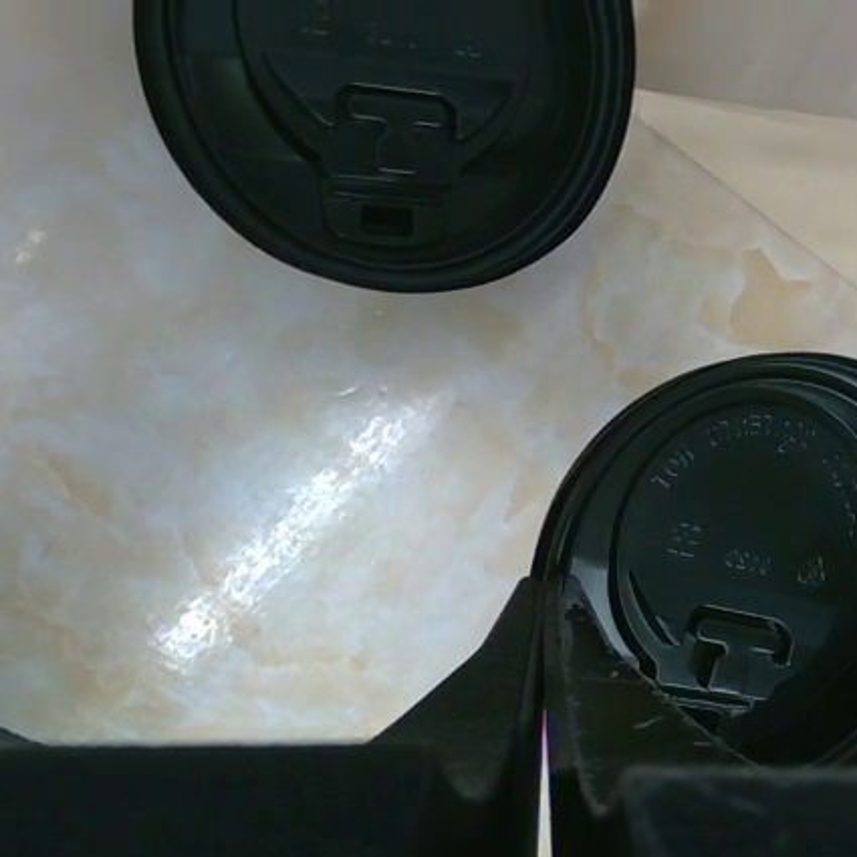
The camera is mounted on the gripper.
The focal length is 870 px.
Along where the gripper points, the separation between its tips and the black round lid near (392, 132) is 81 mm.
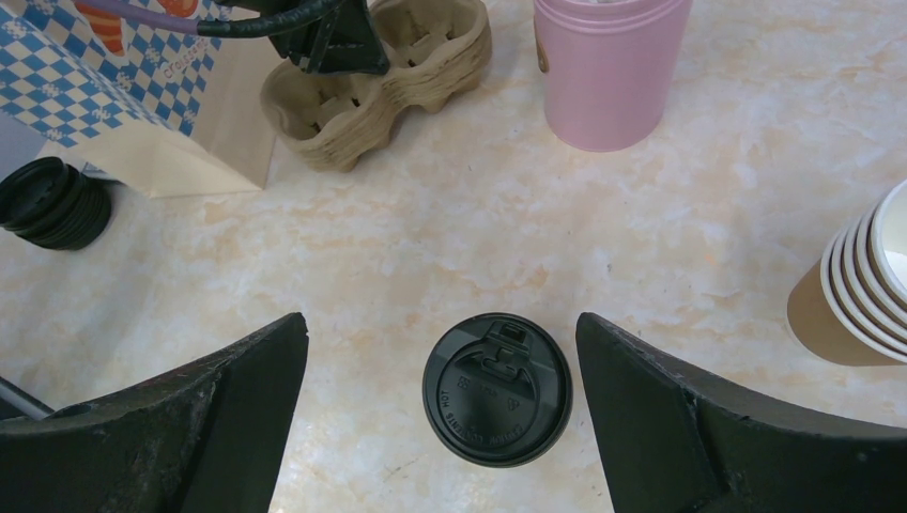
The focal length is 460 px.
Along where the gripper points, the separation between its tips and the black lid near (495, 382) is 39 mm.
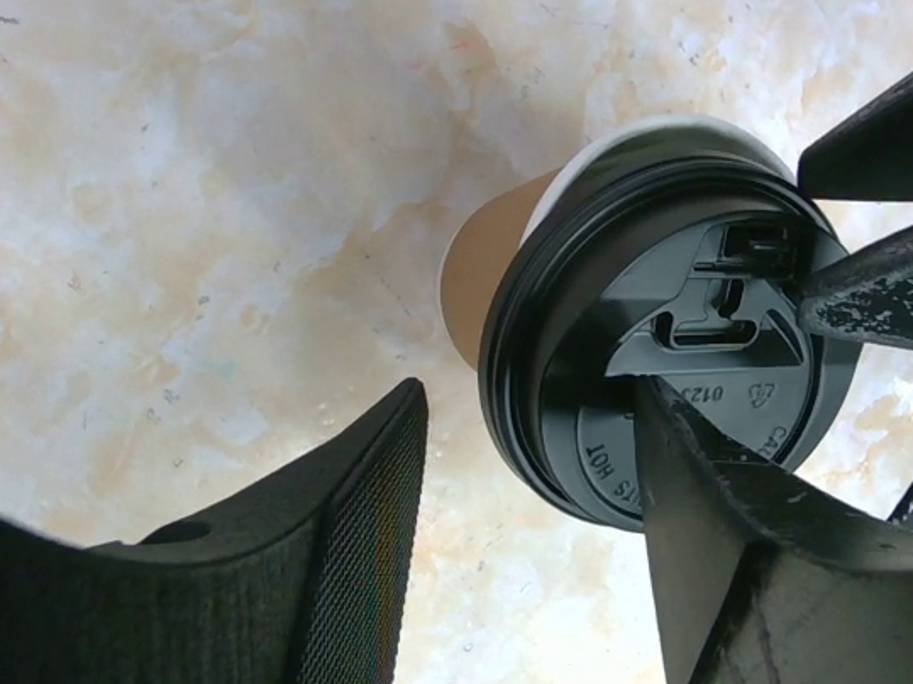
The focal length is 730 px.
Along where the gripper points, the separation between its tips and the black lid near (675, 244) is 15 mm.
